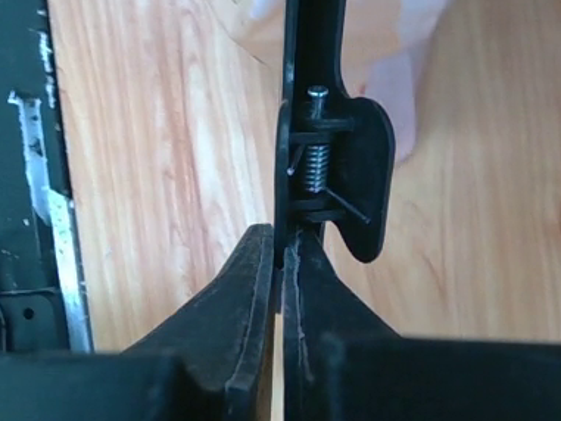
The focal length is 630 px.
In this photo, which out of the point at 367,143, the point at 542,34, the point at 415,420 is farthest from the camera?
the point at 542,34

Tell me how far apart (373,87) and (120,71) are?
0.442 ft

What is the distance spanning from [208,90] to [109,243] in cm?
9.7

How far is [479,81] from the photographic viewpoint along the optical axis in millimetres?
309

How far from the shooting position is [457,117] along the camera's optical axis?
0.31m

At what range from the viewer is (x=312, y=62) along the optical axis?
127 mm

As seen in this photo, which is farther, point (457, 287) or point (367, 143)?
point (457, 287)

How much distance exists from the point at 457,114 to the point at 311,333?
0.25m

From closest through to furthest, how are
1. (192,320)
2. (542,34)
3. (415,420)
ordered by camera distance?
(415,420)
(192,320)
(542,34)

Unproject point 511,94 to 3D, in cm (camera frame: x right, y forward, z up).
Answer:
(11.4, 30.8, 5.7)

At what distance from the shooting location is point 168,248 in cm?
33.6

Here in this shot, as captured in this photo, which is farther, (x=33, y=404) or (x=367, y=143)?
(x=367, y=143)

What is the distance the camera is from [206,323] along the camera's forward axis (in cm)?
9.1

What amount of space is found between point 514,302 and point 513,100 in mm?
100

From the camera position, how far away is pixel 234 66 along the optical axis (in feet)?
1.05

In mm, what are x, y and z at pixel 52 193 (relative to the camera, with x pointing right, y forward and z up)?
(-122, 338, 9)

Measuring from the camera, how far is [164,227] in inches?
13.19

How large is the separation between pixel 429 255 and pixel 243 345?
250 millimetres

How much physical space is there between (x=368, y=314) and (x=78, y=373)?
6.6 cm

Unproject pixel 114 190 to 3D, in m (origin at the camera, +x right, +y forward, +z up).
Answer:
(-0.088, 0.336, 0.011)

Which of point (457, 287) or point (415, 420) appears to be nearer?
point (415, 420)

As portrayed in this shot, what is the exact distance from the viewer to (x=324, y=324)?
0.09 meters

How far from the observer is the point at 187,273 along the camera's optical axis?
1.103ft
